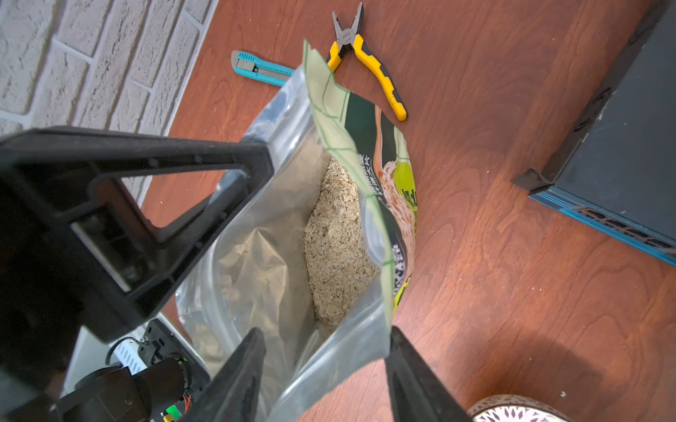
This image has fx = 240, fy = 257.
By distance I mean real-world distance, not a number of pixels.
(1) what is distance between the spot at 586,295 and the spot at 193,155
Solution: about 13.2 in
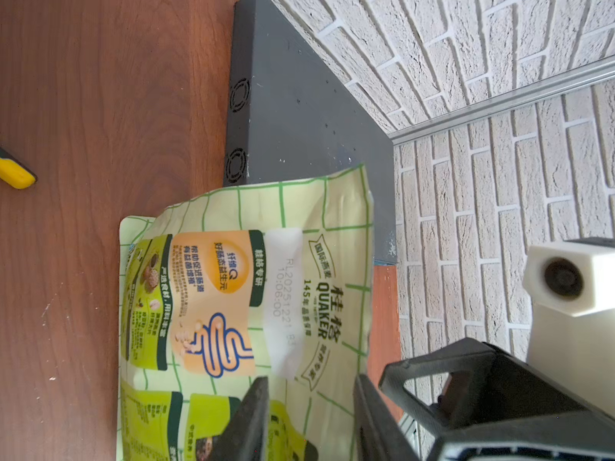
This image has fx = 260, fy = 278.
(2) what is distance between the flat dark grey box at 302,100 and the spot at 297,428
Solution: about 13.8 in
